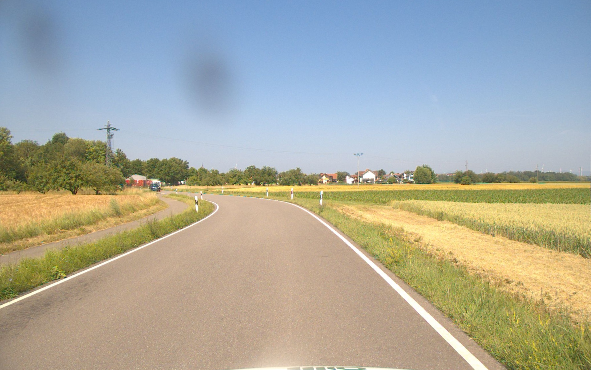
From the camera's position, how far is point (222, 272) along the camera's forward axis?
28.8 feet

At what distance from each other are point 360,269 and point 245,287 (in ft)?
7.60

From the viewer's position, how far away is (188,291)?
7.20 meters

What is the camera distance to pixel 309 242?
42.1 ft

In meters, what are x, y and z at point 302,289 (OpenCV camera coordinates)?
(0.04, 1.48, 7.21)

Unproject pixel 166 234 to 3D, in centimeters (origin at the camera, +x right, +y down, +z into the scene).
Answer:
(-458, 172, 1702)

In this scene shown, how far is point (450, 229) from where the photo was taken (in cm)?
2274

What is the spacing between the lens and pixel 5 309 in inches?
267

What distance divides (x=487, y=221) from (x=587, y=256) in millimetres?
7680

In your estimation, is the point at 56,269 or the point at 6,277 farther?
the point at 56,269

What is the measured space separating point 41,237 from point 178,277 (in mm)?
11986

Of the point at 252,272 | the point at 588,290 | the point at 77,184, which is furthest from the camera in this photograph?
the point at 77,184

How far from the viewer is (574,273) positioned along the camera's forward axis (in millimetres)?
11671

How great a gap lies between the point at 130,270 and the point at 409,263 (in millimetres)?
5182

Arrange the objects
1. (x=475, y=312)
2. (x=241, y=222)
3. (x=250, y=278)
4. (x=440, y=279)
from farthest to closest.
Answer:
(x=241, y=222), (x=250, y=278), (x=440, y=279), (x=475, y=312)

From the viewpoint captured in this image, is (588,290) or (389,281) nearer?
(389,281)

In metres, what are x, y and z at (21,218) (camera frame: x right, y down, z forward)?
(-11.99, 1.49, 21.37)

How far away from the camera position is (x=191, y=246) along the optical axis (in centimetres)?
1307

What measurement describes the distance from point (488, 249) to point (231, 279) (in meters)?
9.86

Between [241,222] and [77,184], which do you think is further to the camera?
[77,184]

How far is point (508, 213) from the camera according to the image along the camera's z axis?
2548cm

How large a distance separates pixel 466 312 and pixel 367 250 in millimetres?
5555

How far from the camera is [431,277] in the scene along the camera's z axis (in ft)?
23.4
